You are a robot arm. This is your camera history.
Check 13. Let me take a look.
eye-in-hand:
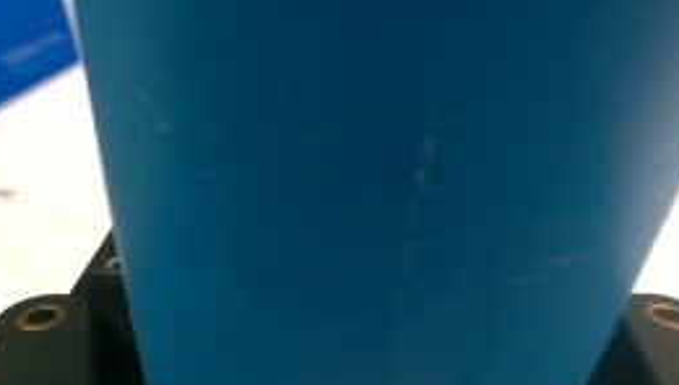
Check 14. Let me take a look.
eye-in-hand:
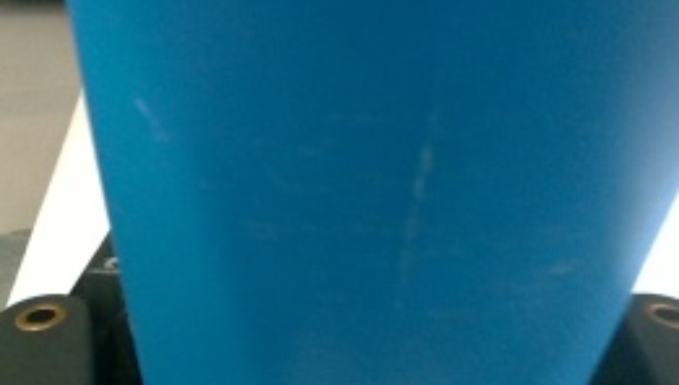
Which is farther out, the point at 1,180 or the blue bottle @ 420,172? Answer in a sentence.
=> The point at 1,180 is the farther one.
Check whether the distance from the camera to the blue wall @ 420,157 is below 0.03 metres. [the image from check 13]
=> No.
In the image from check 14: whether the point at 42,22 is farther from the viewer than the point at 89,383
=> Yes.
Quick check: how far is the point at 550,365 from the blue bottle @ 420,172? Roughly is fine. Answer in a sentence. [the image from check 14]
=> It comes to 0.03 metres.
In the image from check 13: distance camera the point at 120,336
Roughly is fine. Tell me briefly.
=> Around 0.08 metres.
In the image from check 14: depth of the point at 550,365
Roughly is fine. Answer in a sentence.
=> I'd say 0.06 metres.
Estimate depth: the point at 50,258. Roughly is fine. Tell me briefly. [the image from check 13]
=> About 0.26 metres.
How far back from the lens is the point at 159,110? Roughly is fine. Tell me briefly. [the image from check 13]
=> 0.04 metres, roughly.
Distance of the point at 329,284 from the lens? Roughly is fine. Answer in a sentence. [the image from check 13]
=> The depth is 0.05 metres.
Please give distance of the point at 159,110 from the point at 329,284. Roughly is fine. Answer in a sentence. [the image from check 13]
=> I'd say 0.02 metres.
